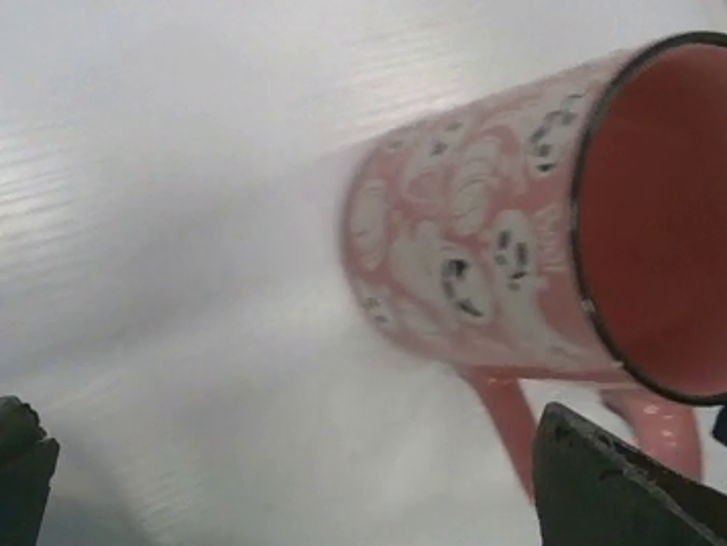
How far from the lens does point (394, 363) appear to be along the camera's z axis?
30.6 cm

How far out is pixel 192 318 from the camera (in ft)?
0.900

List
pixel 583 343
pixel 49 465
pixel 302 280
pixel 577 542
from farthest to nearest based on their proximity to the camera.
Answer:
1. pixel 302 280
2. pixel 583 343
3. pixel 49 465
4. pixel 577 542

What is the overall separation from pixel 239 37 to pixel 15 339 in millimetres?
116

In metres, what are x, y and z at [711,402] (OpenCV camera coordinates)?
(0.080, 0.030, 0.208)

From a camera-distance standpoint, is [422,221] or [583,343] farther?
[422,221]

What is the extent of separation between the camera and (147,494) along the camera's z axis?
0.877 ft

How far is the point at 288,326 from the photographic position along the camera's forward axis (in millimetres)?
289

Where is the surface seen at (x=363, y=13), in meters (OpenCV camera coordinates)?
(-0.001, -0.087, 0.302)

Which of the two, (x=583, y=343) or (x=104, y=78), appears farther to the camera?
(x=104, y=78)

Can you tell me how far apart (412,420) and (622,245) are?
97 mm

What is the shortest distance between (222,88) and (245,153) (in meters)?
0.021

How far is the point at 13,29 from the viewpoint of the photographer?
25.2 centimetres

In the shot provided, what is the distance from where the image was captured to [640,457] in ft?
0.370

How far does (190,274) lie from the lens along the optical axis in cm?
27.4

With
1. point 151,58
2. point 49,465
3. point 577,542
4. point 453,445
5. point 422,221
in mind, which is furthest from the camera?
point 453,445

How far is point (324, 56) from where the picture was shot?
295 mm

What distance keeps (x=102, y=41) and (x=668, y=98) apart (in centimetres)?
16.1

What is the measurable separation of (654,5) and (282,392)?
0.702 feet

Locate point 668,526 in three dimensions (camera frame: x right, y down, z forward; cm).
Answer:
(3.1, 2.6, 9.1)

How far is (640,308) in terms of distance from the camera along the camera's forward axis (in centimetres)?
24.9

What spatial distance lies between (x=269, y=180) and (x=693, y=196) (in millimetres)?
127
